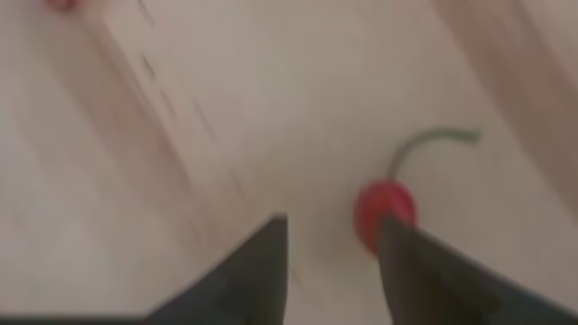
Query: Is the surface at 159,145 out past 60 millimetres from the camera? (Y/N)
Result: Y
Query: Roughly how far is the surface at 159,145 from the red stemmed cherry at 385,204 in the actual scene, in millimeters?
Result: 86 millimetres
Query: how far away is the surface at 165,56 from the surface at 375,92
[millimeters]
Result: 79 millimetres
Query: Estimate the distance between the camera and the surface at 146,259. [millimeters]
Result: 153 millimetres
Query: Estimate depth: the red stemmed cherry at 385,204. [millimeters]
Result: 139 millimetres
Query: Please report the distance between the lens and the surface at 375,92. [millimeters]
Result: 145 millimetres
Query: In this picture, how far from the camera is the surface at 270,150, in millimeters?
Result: 149 millimetres
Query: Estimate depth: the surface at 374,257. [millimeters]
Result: 147 millimetres
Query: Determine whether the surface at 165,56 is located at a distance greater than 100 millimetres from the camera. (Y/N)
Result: Y
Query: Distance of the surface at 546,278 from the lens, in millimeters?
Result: 142 millimetres
